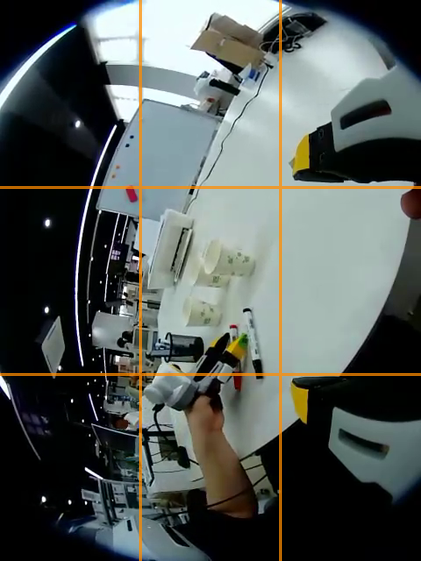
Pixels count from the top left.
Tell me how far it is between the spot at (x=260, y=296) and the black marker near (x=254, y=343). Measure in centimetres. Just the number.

8.4

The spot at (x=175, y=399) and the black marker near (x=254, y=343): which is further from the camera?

black marker near (x=254, y=343)

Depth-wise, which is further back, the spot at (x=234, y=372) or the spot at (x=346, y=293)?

spot at (x=234, y=372)

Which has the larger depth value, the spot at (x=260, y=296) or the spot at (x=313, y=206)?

spot at (x=260, y=296)

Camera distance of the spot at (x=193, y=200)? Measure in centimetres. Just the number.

106.5

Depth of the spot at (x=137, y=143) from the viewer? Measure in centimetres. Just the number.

91.7

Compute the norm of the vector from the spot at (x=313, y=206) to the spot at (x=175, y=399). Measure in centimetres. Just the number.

36.9

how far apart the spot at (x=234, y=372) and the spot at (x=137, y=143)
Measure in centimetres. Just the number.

136.4

